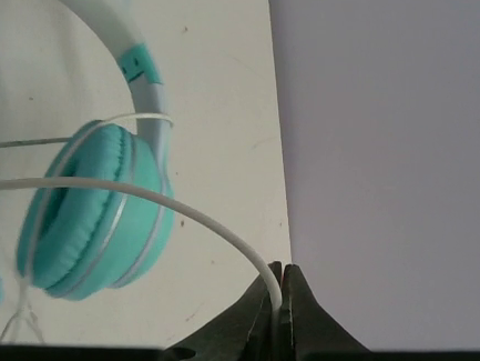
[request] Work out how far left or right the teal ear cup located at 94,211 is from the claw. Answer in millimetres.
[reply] left: 83 mm
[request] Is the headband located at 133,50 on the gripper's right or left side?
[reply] left
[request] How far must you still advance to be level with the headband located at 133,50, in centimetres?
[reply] about 13.9 cm
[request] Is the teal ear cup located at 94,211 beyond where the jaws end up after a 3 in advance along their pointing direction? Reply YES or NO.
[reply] NO
